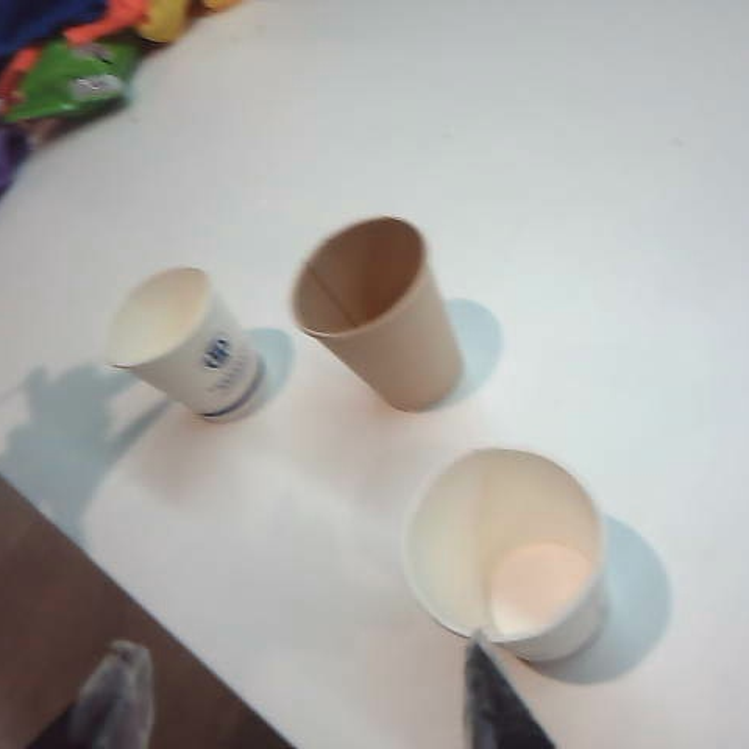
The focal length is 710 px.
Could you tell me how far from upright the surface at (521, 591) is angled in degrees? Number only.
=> 89
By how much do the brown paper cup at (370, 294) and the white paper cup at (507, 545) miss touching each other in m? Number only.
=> 0.079
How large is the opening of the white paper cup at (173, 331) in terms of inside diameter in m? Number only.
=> 0.065
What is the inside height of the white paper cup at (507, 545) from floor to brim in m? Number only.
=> 0.084
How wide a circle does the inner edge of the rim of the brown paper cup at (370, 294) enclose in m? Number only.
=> 0.068
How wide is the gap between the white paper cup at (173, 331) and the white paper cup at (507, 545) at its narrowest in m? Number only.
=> 0.177
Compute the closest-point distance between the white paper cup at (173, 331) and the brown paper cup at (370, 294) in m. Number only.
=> 0.060
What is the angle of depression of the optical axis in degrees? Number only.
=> 48
